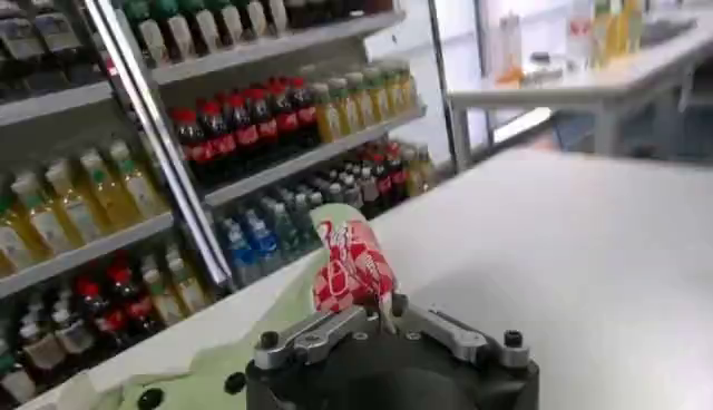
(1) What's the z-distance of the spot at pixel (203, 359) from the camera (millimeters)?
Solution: roughly 356 mm
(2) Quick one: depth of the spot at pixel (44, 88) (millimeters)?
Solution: roughly 880 mm
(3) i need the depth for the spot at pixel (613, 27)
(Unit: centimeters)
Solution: roughly 111.1 cm
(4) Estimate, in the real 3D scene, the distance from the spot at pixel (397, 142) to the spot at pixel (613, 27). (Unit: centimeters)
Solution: roughly 81.1 cm
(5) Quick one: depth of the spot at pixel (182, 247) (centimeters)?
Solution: roughly 115.9 cm
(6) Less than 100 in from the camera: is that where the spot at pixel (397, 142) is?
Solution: yep
